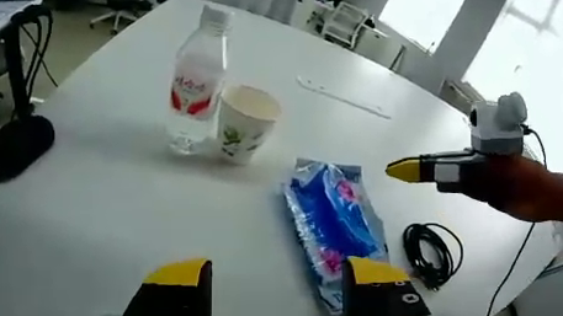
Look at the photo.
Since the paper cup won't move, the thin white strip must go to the left in the image to meet it.
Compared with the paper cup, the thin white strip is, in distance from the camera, farther.
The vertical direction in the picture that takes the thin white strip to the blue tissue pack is down.
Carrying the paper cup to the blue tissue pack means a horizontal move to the right in the frame.
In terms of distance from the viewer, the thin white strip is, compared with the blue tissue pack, farther.
